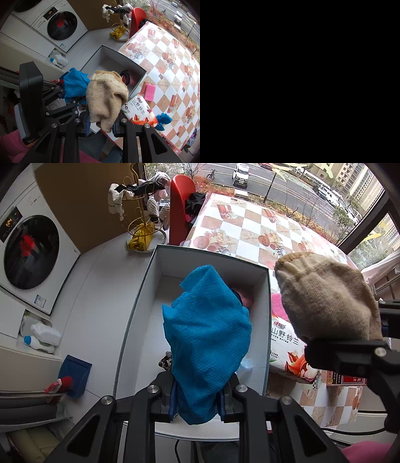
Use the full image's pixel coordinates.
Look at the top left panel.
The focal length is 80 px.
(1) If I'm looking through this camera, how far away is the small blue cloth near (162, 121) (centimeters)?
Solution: 21.5
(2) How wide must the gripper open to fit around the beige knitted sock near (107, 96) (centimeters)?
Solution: 4.8
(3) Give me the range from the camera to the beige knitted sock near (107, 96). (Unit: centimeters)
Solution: 8.6
